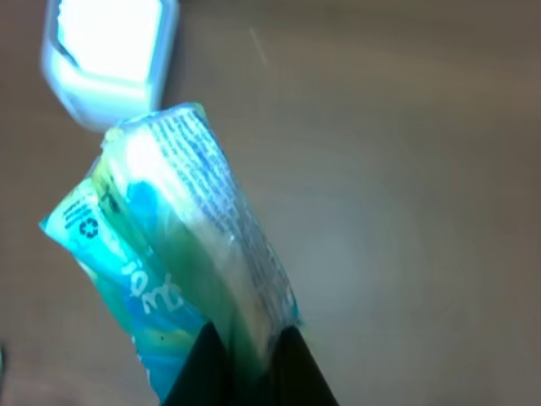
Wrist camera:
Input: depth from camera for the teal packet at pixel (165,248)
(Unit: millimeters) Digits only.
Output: 86
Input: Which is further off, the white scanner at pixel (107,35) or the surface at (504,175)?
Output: surface at (504,175)
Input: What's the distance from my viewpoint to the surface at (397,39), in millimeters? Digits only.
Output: 420
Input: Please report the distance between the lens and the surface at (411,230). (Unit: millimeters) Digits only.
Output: 378
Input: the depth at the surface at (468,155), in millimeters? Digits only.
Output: 395
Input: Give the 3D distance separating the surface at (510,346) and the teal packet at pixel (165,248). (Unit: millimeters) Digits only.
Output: 369
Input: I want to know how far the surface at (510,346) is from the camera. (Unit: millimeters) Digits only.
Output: 357
